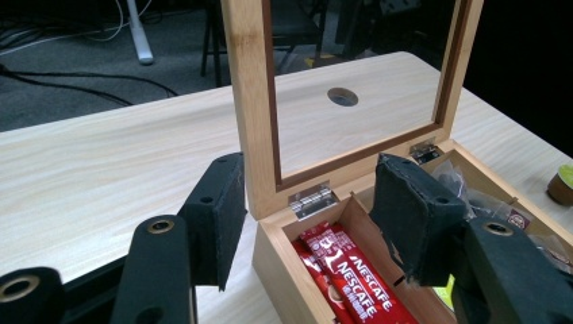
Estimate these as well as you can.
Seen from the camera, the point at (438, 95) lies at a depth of 11.0 in.
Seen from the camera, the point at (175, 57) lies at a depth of 64.0 in.
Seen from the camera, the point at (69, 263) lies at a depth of 9.4 in.
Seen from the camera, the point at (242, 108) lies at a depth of 6.6 in.
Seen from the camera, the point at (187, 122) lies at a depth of 14.7 in.
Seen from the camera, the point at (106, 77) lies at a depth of 55.6 in.
